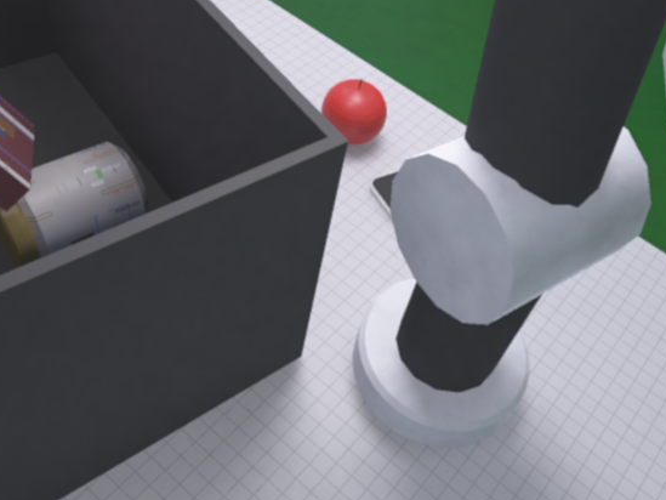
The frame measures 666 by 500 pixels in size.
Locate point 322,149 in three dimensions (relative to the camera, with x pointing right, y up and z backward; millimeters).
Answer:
(-5, 50, -364)

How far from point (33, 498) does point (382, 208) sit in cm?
35.0

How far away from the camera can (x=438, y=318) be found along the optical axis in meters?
0.449

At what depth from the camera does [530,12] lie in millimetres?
298

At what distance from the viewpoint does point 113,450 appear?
0.457 meters

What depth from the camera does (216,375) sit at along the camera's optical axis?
1.551 ft

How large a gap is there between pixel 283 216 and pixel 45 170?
0.761 ft

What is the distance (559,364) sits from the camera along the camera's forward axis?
0.570 meters

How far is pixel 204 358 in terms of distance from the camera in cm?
44.4

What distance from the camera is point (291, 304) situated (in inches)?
18.38

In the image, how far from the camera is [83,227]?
0.528 m

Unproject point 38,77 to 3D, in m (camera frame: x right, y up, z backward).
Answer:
(-0.271, 0.159, -0.678)

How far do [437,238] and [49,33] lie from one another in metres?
0.475

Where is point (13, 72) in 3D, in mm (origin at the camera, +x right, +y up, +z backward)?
(-292, 163, -678)

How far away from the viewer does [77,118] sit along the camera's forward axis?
0.653 metres
